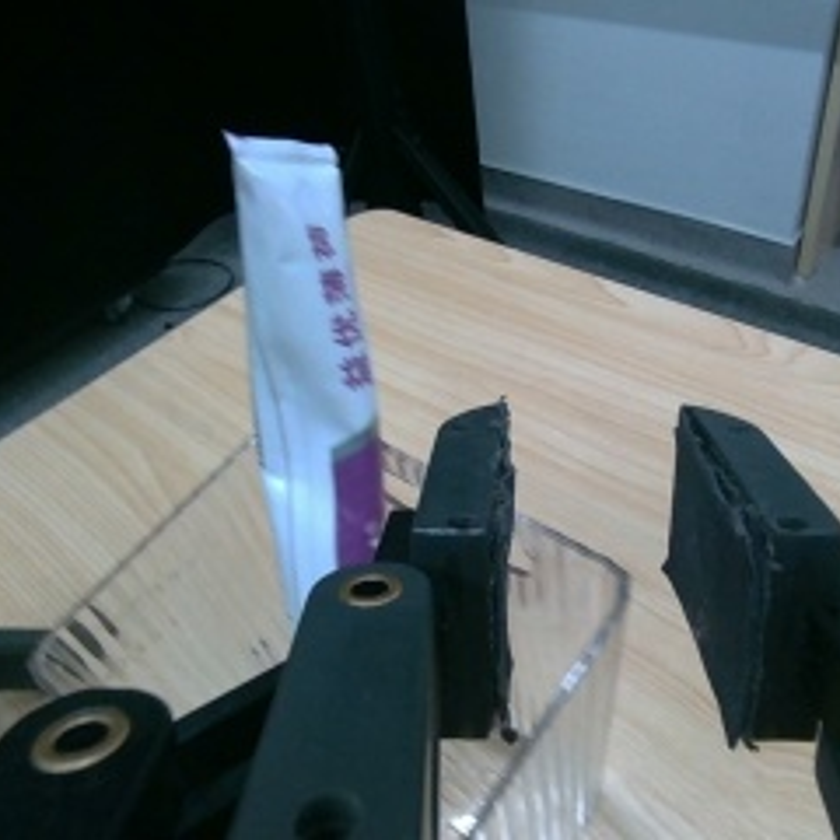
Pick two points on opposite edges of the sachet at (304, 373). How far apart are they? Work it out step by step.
Real span ≈ 2.9 cm
Opposite edges: (253, 378), (372, 367)
Span in the image = √((372 - 253)² + (378 - 367)²) = 120 px
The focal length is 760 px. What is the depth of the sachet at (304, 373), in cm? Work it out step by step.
Depth = focal length × real span / span in the image = 760 × 2.9 / 120 = 18.4 cm
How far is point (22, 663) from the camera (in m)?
0.259
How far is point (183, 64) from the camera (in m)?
1.360
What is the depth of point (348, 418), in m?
0.180
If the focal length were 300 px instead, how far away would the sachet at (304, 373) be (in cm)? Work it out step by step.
Depth = focal length × real span / span in the image = 300 × 2.9 / 120 = 7.2 cm
